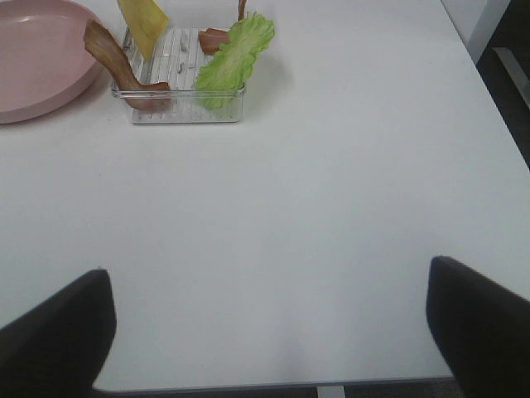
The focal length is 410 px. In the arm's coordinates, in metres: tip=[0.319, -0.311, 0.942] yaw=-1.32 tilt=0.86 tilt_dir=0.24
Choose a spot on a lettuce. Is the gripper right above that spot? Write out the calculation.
Lettuce: pixel (251, 35)
Where the gripper would land: (253, 364)
Error right in the image ≈ -0.005 m
Error up in the image ≈ 0.312 m
Image right, in the arm's axes = (cos(yaw), sin(yaw)) = (cos(-1.32), sin(-1.32)) = (0.248, -0.969)
Image up, in the arm's axes = (-sin(yaw), cos(yaw)) = (0.969, 0.248)
Move = error right · image right + error up · image up = -0.005 · (0.248, -0.969) + 0.312 · (0.969, 0.248) = (0.301, 0.082) m
New position = tip + move = (0.319, -0.311) + (0.301, 0.082) = (0.620, -0.229) m
Distance to move = √(0.301² + 0.082²) = 0.312 m
Lined up (within 0.02 m)? 0.312 ≥ 0.02, so no
